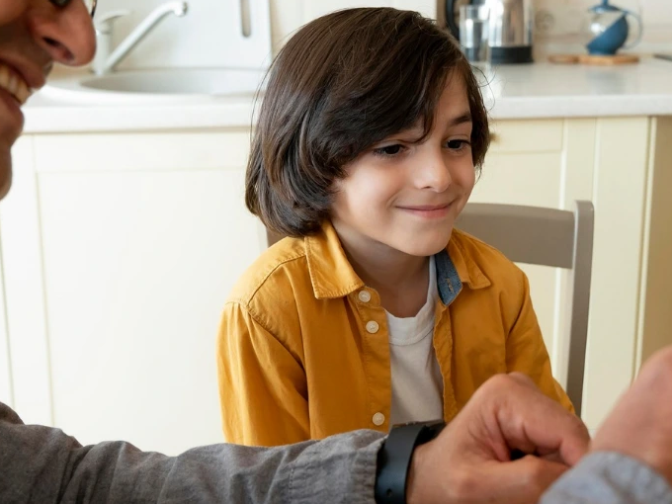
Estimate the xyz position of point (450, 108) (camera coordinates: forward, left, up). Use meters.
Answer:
(1.20, -0.14, 0.17)

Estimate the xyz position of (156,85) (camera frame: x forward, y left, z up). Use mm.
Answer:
(2266, 403, 375)

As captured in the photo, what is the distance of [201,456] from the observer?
2.78 feet

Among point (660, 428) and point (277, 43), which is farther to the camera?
point (277, 43)

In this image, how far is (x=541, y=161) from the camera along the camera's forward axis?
1.91 m

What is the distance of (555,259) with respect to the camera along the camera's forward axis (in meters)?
1.35

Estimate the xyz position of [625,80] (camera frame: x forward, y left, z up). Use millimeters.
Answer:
(2076, -609, 361)

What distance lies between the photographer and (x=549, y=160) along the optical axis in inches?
75.2

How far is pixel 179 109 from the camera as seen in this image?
1.78 metres

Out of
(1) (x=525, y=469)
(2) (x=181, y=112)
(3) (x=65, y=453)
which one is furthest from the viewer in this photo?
(2) (x=181, y=112)

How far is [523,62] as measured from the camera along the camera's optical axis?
2423mm

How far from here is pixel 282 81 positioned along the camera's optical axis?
1253 mm

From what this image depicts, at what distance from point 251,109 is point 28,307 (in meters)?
0.56

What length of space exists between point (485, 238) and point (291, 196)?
29 cm

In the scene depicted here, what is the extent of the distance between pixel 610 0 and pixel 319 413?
71.2 inches

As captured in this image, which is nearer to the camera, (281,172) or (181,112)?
(281,172)

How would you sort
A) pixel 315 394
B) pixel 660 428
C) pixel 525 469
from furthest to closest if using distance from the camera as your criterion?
pixel 315 394, pixel 525 469, pixel 660 428

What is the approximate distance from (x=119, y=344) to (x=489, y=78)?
944 mm

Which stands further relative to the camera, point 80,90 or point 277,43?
point 277,43

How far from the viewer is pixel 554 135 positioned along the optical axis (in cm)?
189

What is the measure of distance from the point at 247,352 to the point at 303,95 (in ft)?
1.05

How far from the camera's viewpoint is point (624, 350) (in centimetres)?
206

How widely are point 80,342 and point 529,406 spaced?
1.33m
